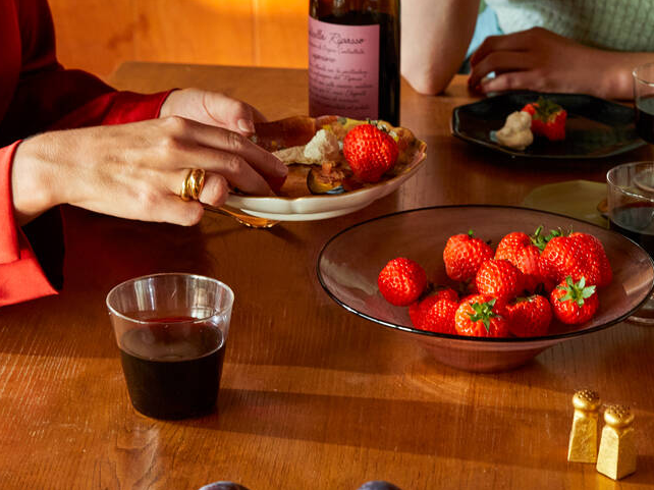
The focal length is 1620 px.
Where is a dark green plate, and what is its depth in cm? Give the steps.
Pixel: (580, 131)
Edge pixels: (452, 119), (643, 141)
Size in pixels = √((643 - 452)² + (141 - 119)²) = 192 px
Actual size ≈ 17.8 cm
Depth = focal length · actual size / size in pixels = 1620 · 17.8 / 192 = 150.2 cm
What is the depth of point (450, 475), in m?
0.972
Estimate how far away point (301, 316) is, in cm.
112.9
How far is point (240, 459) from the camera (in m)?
0.976
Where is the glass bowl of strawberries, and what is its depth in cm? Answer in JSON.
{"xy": [486, 279], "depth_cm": 106.2}
